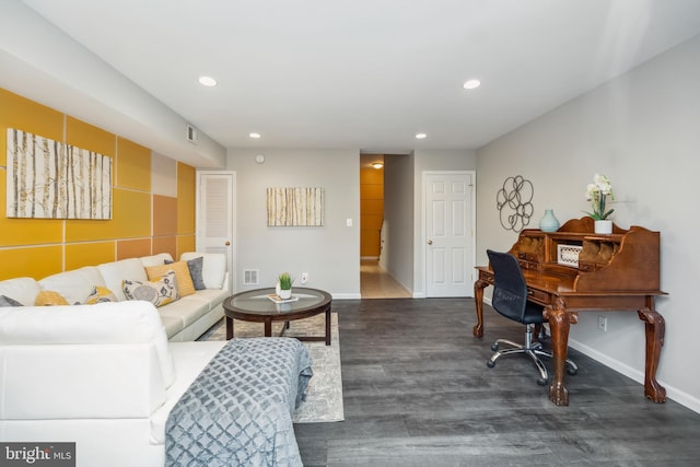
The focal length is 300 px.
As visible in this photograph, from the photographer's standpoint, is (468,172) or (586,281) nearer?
(586,281)

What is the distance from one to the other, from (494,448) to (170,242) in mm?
4292

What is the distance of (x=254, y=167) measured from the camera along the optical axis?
493cm

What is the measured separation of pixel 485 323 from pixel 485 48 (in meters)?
3.01

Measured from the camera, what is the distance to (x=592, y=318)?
2.82 metres

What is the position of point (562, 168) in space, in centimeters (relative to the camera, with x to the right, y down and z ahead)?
(225, -68, 320)

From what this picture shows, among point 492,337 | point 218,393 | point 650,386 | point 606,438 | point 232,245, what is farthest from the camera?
point 232,245

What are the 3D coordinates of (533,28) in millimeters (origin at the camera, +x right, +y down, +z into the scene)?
(1178, -1315, 1947)

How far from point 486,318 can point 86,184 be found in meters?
4.62

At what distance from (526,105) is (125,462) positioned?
412 centimetres

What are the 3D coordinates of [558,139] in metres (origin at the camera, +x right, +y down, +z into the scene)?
(2.24, -1.01, 3.25)

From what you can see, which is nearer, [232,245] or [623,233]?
[623,233]

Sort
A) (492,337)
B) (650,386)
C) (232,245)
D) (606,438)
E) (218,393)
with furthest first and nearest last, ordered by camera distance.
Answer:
1. (232,245)
2. (492,337)
3. (650,386)
4. (606,438)
5. (218,393)

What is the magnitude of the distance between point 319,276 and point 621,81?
419 cm

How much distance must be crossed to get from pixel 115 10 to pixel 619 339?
4.35 m

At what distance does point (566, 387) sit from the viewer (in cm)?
227

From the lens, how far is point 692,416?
1955 millimetres

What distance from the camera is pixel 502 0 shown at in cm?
170

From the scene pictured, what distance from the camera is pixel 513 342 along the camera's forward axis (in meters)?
2.92

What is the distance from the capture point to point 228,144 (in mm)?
4672

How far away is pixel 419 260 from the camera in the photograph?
5070 mm

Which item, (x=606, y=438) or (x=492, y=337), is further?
(x=492, y=337)

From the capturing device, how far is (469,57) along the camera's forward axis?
2270mm
